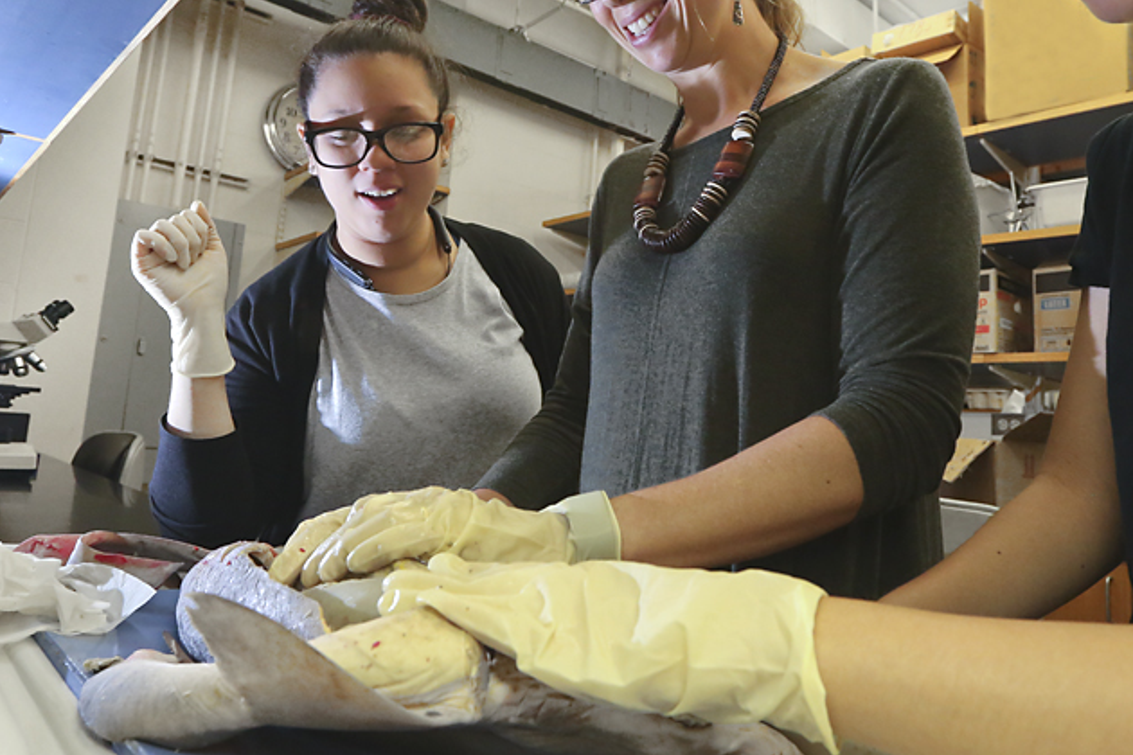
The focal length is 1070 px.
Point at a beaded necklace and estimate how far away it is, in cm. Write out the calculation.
Pixel: (714, 178)
Edges: (644, 245), (785, 40)
Size in pixels = sqrt((785 - 644)^2 + (245 - 40)^2) = 249 px
True size: about 20.6 cm
Depth = focal length * true size / size in pixels = 1070 * 20.6 / 249 = 88.5 cm
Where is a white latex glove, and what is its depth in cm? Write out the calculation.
Pixel: (644, 635)
Edges: (385, 585), (820, 675)
Size in pixels = sqrt((820 - 385)^2 + (675 - 585)^2) = 444 px
True size: about 21.2 cm
Depth = focal length * true size / size in pixels = 1070 * 21.2 / 444 = 51.1 cm
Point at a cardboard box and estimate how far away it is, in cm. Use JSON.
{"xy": [1052, 45], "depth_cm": 253.0}
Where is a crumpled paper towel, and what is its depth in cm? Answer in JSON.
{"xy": [36, 590], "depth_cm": 78.1}
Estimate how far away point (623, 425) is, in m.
0.908
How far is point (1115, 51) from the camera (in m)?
2.438
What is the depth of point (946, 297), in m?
0.782
